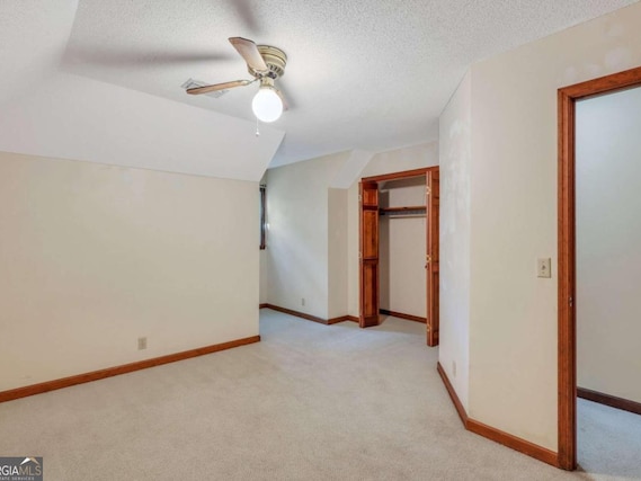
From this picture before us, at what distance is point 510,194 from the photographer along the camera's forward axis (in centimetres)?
209

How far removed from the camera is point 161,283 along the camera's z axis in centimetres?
367

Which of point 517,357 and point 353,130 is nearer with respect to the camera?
point 517,357

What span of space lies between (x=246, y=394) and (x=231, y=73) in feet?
8.28

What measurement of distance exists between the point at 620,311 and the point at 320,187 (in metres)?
3.74

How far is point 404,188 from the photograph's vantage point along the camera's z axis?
5377 millimetres

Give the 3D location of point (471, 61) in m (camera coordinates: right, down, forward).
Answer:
(1.00, -1.18, 2.23)

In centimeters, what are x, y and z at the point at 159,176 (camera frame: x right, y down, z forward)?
(-168, -67, 363)

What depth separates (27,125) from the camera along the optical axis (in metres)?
2.71

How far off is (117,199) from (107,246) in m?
0.46

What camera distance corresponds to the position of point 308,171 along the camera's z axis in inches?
212

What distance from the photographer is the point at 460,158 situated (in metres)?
2.54

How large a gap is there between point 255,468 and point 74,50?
272cm

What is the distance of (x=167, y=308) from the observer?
12.1 ft

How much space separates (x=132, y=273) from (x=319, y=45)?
2797 millimetres

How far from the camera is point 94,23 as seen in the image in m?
1.88

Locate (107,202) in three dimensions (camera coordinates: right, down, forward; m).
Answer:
(-2.02, -0.37, 3.33)

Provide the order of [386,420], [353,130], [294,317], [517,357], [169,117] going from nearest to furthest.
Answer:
[517,357], [386,420], [169,117], [353,130], [294,317]

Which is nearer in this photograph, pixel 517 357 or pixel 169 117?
pixel 517 357

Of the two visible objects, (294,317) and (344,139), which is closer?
(344,139)

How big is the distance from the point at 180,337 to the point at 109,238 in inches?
49.9

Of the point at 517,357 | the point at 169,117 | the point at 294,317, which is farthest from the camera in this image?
the point at 294,317

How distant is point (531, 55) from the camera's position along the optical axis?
2.01 meters
